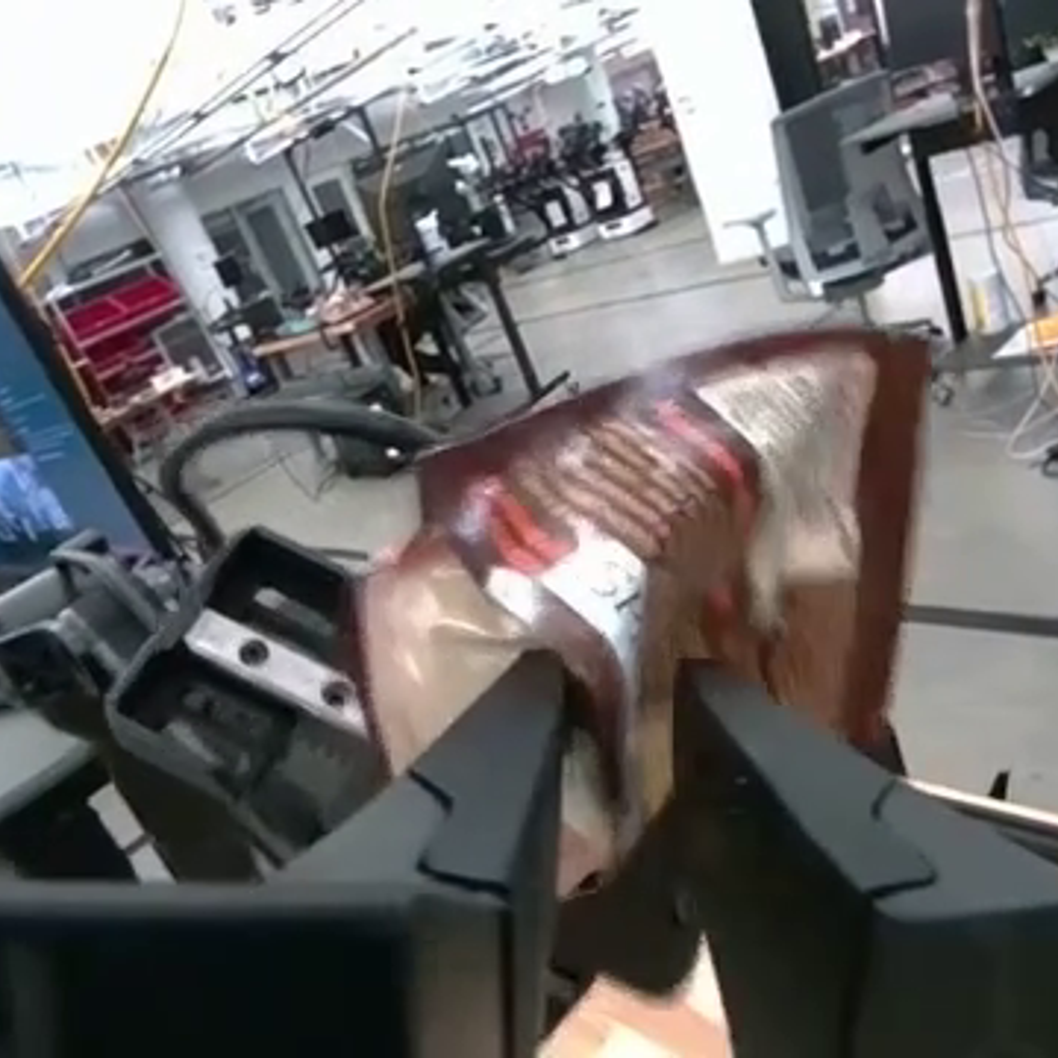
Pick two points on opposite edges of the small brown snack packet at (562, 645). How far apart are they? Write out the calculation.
Actual span: about 7.1 cm
Opposite edges: (375, 724), (910, 501)
Apparent span = sqrt((910 - 375)^2 + (724 - 501)^2) = 580 px
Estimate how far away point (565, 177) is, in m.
5.282
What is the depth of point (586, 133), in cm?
523.4
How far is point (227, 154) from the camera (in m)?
4.969
